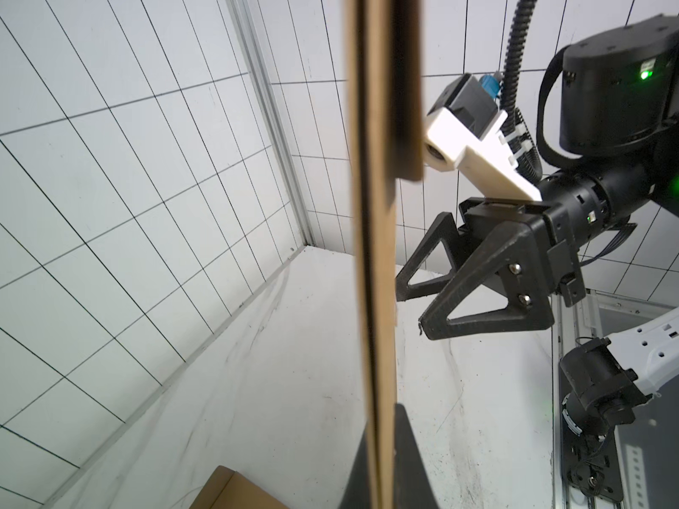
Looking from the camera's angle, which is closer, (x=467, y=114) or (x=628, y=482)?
(x=467, y=114)

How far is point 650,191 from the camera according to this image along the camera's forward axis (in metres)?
0.176

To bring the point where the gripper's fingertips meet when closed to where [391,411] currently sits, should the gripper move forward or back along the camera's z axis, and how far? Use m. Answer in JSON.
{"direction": "back", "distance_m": 0.017}

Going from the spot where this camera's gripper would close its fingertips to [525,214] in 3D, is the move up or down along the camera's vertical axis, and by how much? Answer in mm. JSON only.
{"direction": "up", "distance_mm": 73}

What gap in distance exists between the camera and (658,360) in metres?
0.291

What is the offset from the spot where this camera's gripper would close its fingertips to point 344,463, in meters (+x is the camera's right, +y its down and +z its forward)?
(-0.003, 0.253, 0.350)

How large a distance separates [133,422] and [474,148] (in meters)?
0.710

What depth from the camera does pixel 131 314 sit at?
0.598 metres

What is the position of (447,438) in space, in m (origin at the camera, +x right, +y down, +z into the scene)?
(0.172, 0.275, 0.433)

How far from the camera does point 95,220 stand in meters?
0.526

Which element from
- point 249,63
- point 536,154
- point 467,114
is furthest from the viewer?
point 249,63

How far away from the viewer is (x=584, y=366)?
346 mm

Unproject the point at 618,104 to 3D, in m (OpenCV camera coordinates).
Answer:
(0.165, -0.083, 0.149)

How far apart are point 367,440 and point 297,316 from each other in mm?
645

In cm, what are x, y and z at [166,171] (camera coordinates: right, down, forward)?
(-32.6, -14.9, 59.7)

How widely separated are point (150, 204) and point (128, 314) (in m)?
0.199

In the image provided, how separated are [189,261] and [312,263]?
11.95 inches

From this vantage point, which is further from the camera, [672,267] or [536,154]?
[672,267]

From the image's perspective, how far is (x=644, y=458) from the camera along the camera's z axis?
351mm

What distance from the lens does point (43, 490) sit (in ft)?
1.718

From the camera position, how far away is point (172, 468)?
0.502 meters

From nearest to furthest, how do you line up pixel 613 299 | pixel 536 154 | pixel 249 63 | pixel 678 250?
pixel 536 154 → pixel 678 250 → pixel 613 299 → pixel 249 63

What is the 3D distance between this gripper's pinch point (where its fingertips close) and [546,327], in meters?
0.133

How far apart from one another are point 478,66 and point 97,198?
669 mm

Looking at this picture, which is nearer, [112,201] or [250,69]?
[112,201]

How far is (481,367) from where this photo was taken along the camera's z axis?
1.655 ft

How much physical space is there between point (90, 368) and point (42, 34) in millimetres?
480
